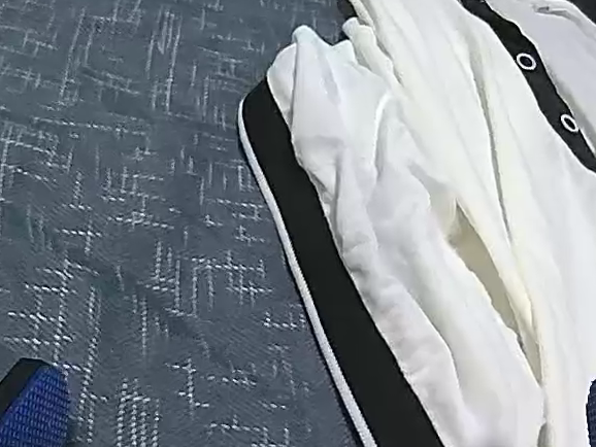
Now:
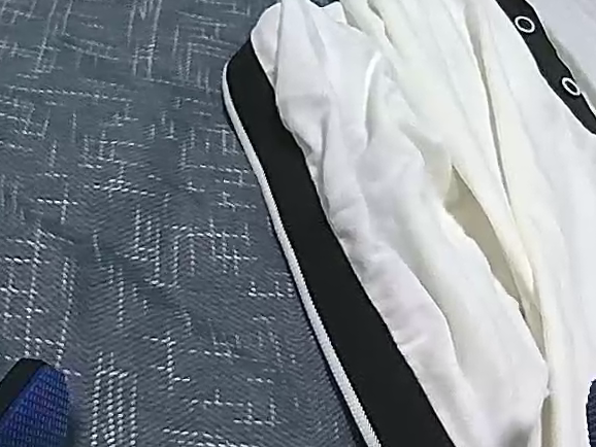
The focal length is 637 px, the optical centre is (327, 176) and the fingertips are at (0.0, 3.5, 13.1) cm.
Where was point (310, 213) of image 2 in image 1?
[323, 249]
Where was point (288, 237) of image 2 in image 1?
[302, 271]
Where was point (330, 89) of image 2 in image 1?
[343, 129]
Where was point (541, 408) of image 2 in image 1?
[538, 435]
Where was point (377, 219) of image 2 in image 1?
[386, 255]
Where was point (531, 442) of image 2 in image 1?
out of view
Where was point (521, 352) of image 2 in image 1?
[520, 381]
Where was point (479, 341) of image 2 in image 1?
[481, 370]
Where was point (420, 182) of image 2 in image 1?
[427, 220]
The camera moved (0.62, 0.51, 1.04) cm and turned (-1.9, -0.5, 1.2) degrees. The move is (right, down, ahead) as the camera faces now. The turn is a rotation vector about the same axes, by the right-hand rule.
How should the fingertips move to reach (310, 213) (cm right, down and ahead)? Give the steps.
Same point in image 1: (323, 249)
Lens distortion: small
Without the rotation = (323, 249) rotated by (1.9, 0.5, -1.2) degrees = (330, 228)
Parallax in x = 330 - 310 = 20 px
Pixels from centre = 330 - 327 = 3 px
Depth = (focal length * move right - pixels from centre * move ahead) / parallax = (637 * 0.62 - 3 * 1.04) / 20 = (394.94 - 3.12) / 20 = 391.82 / 20 = 19.6 cm
Right of the camera = (x - centre x) * depth / focal length = (310 - 327) * 19.6 / 637 = -0.5 cm
Down from the camera = (y - centre y) * depth / focal length = (213 - 176) * 19.6 / 637 = 1.1 cm
Offset = (right, down, depth) - fingertips = (-0.5, 1.1, 19.6) - (0.0, 3.5, 13.1) = (-0.5, -2.4, 6.5) cm
Is that point where the fingertips would close? no
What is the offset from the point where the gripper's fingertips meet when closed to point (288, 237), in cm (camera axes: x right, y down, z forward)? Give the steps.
Same point in image 1: (302, 271)
Lens distortion: small
Without the rotation = (302, 271) rotated by (1.9, 0.5, -1.2) degrees = (309, 250)
Parallax in x = 309 - 288 = 21 px
Pixels from centre = 309 - 327 = -18 px
Depth = (focal length * move right - pixels from centre * move ahead) / parallax = (637 * 0.62 - (-18) * 1.04) / 21 = (394.94 - (-18.72)) / 21 = 413.66 / 21 = 19.7 cm
Right of the camera = (x - centre x) * depth / focal length = (288 - 327) * 19.7 / 637 = -1.2 cm
Down from the camera = (y - centre y) * depth / focal length = (237 - 176) * 19.7 / 637 = 1.9 cm
Offset = (right, down, depth) - fingertips = (-1.2, 1.9, 19.7) - (0.0, 3.5, 13.1) = (-1.2, -1.6, 6.6) cm
Is that point where the fingertips would close? no
